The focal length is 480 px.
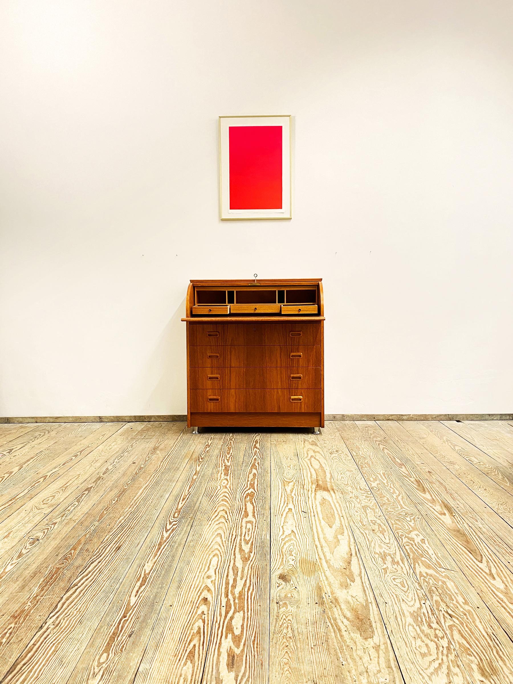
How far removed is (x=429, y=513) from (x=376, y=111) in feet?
8.58

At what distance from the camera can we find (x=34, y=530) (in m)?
1.78

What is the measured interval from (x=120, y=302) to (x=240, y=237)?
3.13 ft

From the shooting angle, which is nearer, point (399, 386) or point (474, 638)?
point (474, 638)

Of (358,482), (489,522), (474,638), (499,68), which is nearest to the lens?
(474,638)

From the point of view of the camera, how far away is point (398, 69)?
3.22 meters

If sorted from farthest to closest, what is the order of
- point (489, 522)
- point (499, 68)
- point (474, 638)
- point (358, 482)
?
point (499, 68), point (358, 482), point (489, 522), point (474, 638)

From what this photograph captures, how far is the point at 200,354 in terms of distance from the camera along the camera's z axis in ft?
9.94

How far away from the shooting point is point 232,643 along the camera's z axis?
1172mm

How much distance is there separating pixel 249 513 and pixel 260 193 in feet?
7.20

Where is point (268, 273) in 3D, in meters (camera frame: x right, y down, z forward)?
(0.08, -0.48, 3.34)

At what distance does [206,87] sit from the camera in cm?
325

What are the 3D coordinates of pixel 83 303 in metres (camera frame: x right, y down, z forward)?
(-1.22, -0.27, 3.39)

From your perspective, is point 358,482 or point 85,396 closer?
point 358,482

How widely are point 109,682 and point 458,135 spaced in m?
3.51

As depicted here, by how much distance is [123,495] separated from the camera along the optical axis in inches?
82.7

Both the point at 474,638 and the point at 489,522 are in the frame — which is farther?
the point at 489,522

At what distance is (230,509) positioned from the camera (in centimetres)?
194

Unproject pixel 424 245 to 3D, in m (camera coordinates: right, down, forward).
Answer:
(1.16, -0.67, 3.32)

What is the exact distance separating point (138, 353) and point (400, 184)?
85.0 inches

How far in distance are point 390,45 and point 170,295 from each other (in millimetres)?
2242

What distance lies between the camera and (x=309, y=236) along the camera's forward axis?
3322mm

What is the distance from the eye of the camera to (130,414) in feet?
11.3
